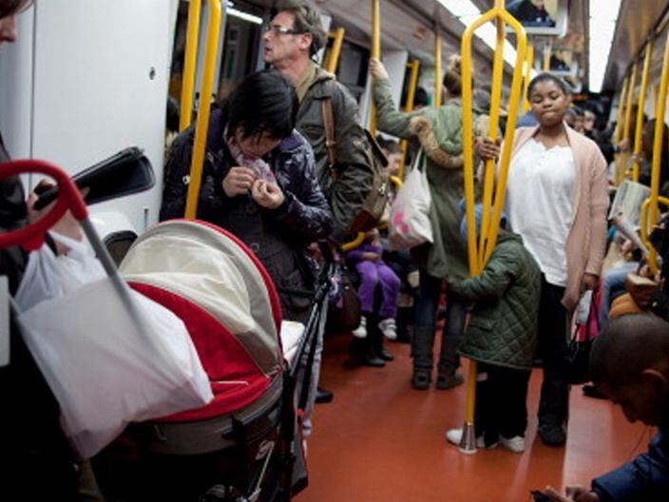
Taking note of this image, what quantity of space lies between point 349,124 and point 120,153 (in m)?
2.00

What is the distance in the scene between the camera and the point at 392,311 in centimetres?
566

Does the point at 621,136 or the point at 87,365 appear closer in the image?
the point at 87,365

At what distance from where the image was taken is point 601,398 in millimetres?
5237

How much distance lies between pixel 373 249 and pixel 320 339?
270 cm

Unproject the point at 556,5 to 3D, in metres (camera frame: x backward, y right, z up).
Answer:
(-5.93, 1.58, 1.75)

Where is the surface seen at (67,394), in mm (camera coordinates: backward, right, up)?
(-1425, -470, -252)

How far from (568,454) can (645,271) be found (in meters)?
1.04

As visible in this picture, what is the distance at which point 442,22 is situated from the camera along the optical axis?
25.8 feet

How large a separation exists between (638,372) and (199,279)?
1.09 metres

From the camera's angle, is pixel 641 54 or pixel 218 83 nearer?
pixel 218 83

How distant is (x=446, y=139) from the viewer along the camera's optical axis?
16.1ft

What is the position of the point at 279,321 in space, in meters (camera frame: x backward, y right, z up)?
(-2.17, -0.14, -0.19)

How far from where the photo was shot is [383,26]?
24.2ft

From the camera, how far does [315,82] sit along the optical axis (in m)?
3.53

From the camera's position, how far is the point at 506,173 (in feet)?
12.4

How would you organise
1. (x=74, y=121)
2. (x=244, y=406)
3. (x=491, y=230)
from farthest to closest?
(x=491, y=230) → (x=74, y=121) → (x=244, y=406)

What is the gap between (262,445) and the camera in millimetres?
2019

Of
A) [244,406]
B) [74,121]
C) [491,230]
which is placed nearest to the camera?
[244,406]

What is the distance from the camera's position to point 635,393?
2.07m

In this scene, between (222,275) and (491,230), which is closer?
(222,275)

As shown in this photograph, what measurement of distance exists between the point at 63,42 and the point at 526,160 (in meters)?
2.50

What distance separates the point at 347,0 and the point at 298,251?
378 cm
